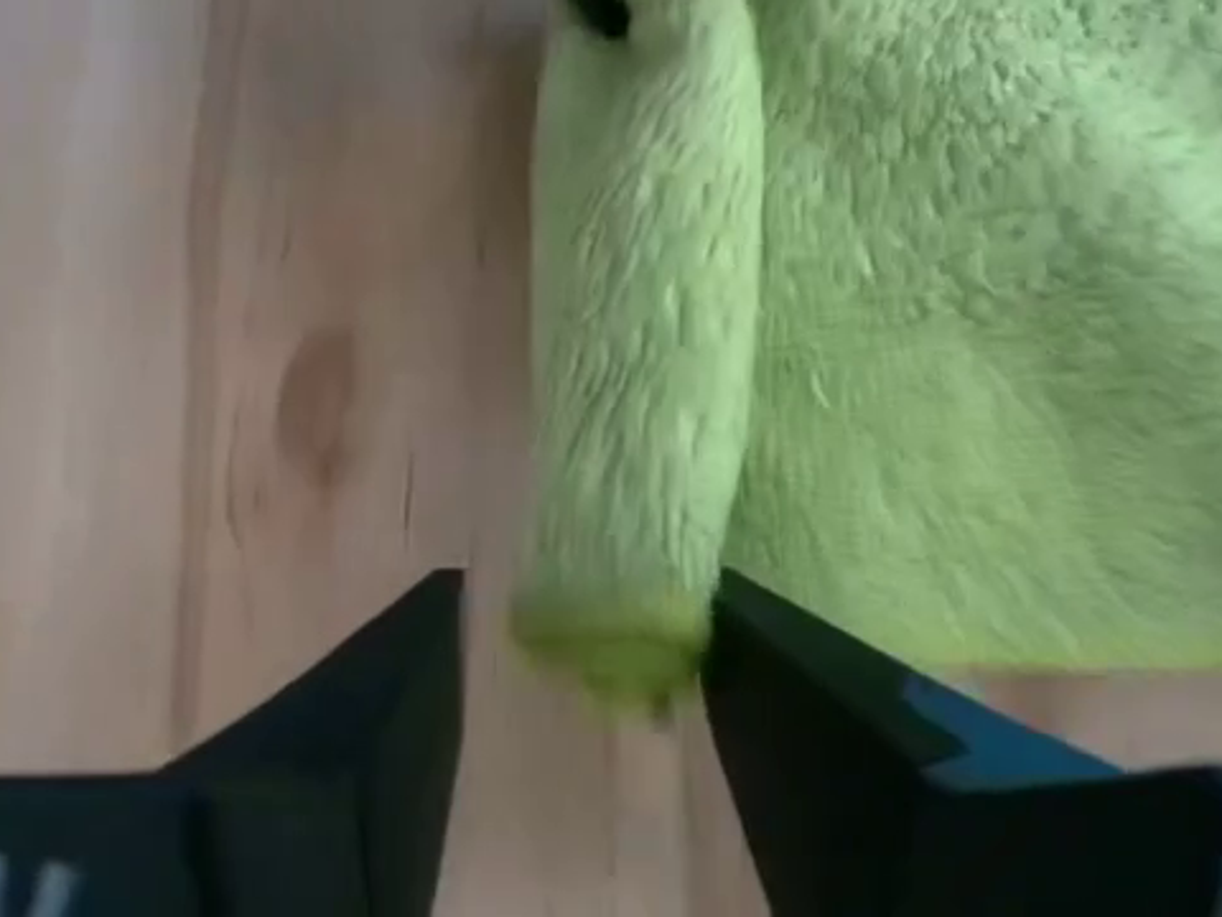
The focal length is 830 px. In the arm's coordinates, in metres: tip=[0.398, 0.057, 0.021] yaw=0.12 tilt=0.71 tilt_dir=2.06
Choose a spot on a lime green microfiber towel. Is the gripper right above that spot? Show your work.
Lime green microfiber towel: at (922, 306)
Spot straight below the gripper: (581, 603)
Offset right in the picture ≈ 0.049 m
Offset up in the picture ≈ 0.042 m
Picture right, in the arm's axes = (cos(yaw), sin(yaw)) = (cos(0.12), sin(0.12)) = (0.993, 0.120)
Picture up, in the arm's axes = (-sin(yaw), cos(yaw)) = (-0.120, 0.993)
Move = offset right × picture right + offset up × picture up = 0.049 × (0.993, 0.120) + 0.042 × (-0.120, 0.993) = (0.044, 0.048) m
Target = tip + move = (0.398, 0.057) + (0.044, 0.048) = (0.442, 0.105) m
Distance to move = √(0.044² + 0.048²) = 0.065 m
Lined up (within 0.02 m)? 0.065 ≥ 0.02, so no
